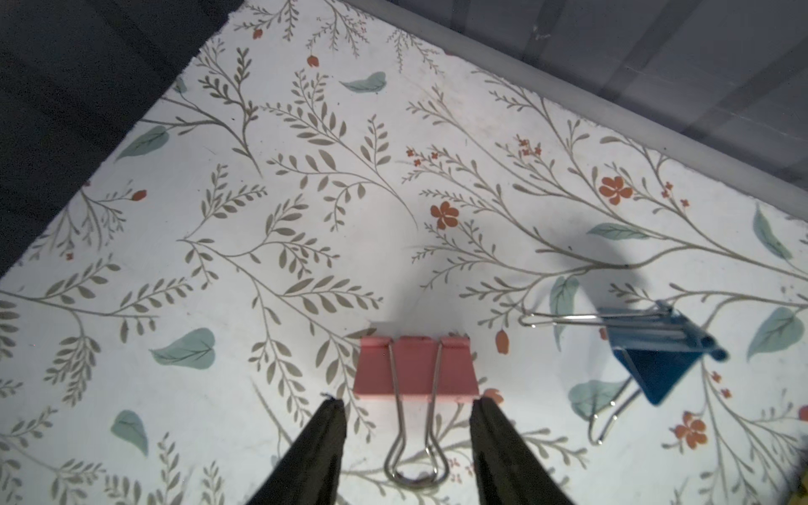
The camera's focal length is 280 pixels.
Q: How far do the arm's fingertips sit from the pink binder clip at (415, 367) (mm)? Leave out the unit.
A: 26
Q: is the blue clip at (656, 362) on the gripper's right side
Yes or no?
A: Yes
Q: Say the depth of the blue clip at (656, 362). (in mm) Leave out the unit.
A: 92
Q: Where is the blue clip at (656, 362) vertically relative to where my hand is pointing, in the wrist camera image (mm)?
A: up: 16
